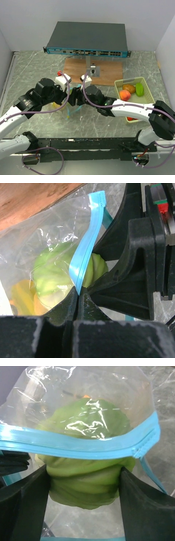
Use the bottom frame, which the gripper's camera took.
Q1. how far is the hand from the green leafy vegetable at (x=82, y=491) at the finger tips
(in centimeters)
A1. 2.6

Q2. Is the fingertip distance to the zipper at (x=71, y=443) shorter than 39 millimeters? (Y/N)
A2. N

